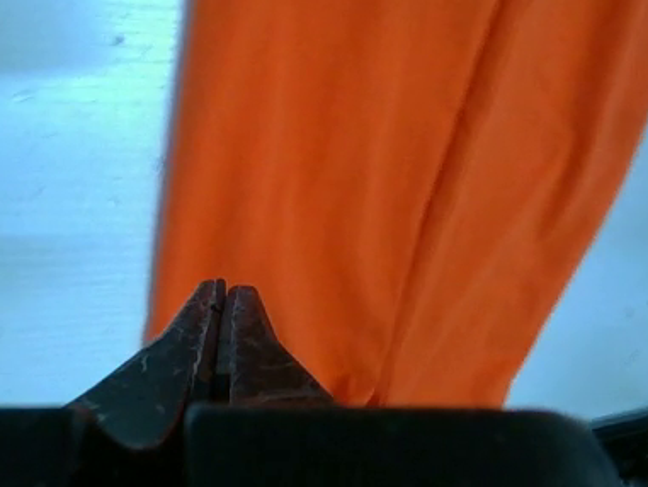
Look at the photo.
> Which one's further back, the surface at column 72, row 120 or the surface at column 565, row 348?
surface at column 565, row 348
> Let me check the distance from the surface at column 630, row 404 to the surface at column 289, row 324. In cm, please. Just the number.
33.1
> i need the depth for the surface at column 577, row 247
In cm, please. Just the number.
34.8
> Range to the surface at column 630, row 404? In cm, please. Just the number.
50.7
